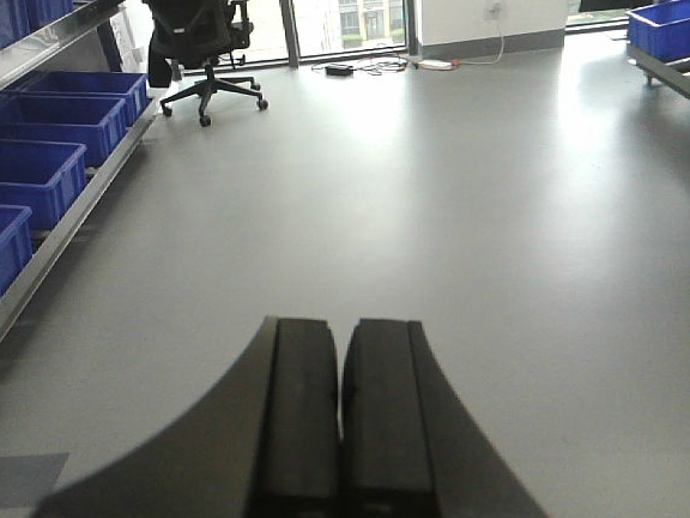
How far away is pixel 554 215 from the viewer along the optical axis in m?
2.08

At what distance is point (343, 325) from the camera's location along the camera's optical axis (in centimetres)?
168.8

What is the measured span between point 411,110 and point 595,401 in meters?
2.07

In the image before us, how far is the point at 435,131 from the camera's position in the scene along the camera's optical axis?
2.84 meters

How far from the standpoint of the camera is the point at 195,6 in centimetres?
310.8

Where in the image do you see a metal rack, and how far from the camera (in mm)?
[34, 56], 1902 mm

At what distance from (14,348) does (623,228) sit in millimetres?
1925

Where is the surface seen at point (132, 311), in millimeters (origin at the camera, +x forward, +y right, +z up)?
(1847, -664, -163)

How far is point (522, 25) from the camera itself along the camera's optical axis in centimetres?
378.9

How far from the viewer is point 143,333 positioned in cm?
174.6

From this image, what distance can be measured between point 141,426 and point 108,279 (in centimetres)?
73.2

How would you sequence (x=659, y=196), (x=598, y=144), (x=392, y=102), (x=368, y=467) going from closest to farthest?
1. (x=368, y=467)
2. (x=659, y=196)
3. (x=598, y=144)
4. (x=392, y=102)

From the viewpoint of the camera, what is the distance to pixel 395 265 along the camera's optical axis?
1.92 metres

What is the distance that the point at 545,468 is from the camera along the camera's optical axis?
4.111 ft

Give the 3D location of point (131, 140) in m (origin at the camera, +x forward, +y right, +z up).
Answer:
(2.689, -0.985, 0.545)

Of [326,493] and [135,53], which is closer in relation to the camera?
[326,493]

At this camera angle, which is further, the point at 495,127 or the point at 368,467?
the point at 495,127

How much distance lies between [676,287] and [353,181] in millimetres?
1240
